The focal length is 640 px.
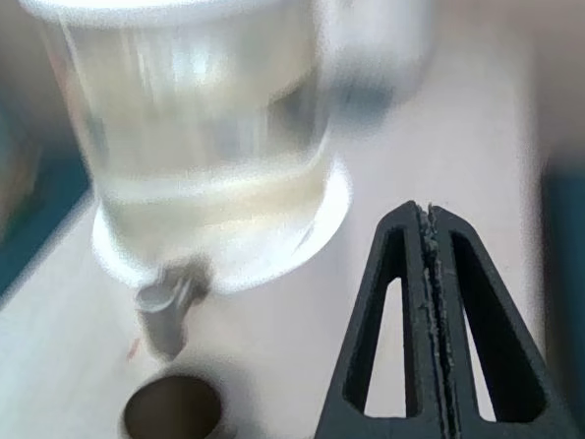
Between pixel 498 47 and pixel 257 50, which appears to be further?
pixel 498 47

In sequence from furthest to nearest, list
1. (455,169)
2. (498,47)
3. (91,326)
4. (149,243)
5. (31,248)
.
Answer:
(31,248) → (498,47) → (455,169) → (91,326) → (149,243)

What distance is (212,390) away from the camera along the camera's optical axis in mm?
496

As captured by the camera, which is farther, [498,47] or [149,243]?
[498,47]

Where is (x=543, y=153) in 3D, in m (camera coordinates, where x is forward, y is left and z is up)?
(1.493, -0.612, 0.163)

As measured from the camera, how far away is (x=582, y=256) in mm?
1211

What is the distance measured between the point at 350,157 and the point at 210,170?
62.2cm

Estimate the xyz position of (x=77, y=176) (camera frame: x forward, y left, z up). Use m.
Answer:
(1.706, 0.548, 0.107)

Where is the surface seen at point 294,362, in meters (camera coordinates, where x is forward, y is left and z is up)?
(0.523, -0.002, -0.119)

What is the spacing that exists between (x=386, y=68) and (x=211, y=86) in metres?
0.878

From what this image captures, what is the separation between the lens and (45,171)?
176.3cm

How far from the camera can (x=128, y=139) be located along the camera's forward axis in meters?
0.415

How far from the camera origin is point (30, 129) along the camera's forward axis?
191.2 centimetres

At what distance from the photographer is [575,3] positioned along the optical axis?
4.172 feet

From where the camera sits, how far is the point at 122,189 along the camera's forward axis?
1.467ft

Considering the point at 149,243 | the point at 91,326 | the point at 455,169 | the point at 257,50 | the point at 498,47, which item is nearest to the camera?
the point at 257,50

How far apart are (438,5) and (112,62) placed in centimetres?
112.7

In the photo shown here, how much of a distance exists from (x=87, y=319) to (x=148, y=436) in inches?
13.84

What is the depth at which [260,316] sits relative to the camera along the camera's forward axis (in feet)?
1.584

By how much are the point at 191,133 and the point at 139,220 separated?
0.282 ft

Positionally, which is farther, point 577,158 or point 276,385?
point 577,158

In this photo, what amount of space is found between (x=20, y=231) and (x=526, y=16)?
1245mm

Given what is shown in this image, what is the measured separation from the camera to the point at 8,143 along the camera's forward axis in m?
1.647
